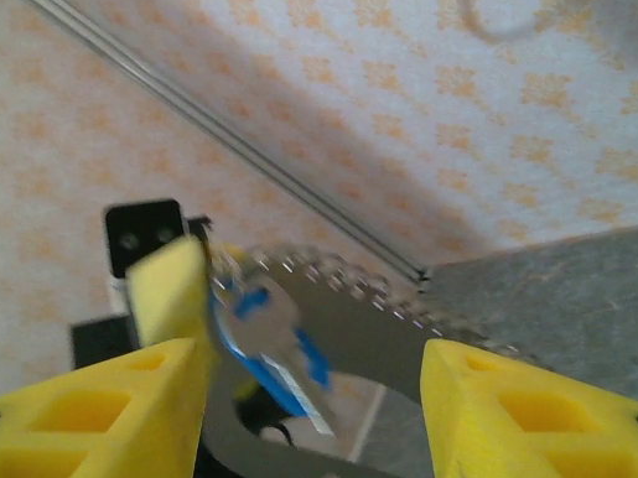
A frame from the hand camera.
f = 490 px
Q1. Are the gripper fingertips closer than 9.8 centimetres to the blue key at x=264, y=352?
A: No
B: Yes
A1. B

